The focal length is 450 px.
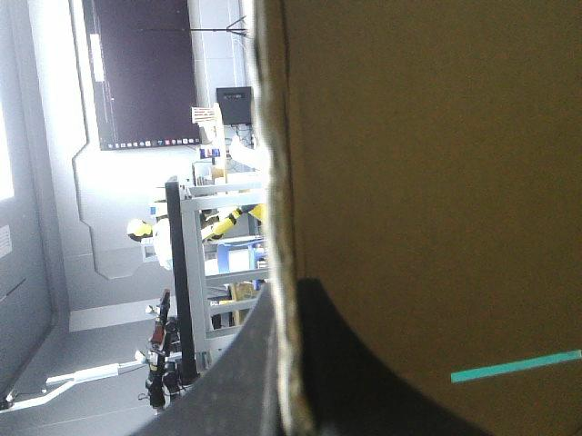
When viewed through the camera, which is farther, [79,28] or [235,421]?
[79,28]

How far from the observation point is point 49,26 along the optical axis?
556.6 cm

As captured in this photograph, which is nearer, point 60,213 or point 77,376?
point 77,376

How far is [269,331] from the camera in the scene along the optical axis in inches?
3.50

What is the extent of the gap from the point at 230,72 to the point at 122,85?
1380 mm

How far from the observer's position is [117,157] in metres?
5.890

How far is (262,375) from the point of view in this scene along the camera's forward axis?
7.4cm

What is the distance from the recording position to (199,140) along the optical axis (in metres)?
5.977

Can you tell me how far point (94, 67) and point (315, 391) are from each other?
6.239 meters

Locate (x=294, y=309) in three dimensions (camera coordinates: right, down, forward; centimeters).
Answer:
(0.1, 2.5, 9.8)

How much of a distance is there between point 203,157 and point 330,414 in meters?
3.557

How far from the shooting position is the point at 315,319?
9.3cm

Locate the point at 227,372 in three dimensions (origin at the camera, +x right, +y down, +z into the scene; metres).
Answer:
(-0.010, 0.030, 0.075)

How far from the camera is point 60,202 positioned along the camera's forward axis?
19.163 ft

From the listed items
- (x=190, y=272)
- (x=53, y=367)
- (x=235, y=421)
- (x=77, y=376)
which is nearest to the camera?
(x=235, y=421)

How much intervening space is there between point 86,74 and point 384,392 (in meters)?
6.294

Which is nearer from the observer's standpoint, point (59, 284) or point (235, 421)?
point (235, 421)

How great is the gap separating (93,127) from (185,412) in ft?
20.594

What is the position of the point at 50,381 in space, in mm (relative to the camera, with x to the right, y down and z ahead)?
(-1129, 887, 2166)

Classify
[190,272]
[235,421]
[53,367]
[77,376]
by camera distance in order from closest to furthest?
[235,421] → [190,272] → [77,376] → [53,367]

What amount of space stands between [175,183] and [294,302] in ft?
5.540

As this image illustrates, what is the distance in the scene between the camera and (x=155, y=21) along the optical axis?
223.82 inches

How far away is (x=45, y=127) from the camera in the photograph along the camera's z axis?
5.695 m
